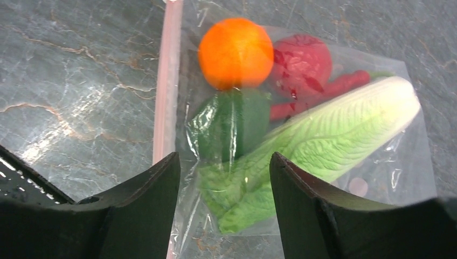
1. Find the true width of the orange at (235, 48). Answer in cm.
Probably around 7.2 centimetres.
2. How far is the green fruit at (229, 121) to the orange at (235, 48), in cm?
Roughly 6.5 centimetres.
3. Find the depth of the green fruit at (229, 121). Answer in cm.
Approximately 21.1 centimetres.
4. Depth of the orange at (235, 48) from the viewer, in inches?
8.1 inches.
